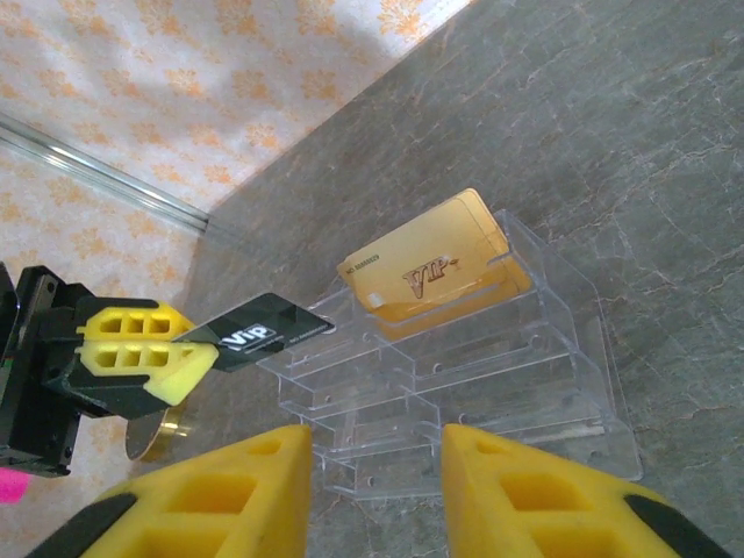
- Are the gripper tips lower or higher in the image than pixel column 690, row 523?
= higher
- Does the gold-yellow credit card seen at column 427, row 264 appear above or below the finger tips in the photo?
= above
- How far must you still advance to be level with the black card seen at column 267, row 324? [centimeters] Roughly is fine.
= 14
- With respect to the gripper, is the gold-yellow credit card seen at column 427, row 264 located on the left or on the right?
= right
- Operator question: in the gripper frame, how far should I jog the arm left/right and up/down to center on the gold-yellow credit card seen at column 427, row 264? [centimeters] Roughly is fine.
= right 2, down 2
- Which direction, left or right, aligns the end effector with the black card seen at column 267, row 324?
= left
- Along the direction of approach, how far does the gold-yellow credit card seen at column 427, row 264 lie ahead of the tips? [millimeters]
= 138
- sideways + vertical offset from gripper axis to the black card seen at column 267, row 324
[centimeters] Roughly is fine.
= left 6, down 6
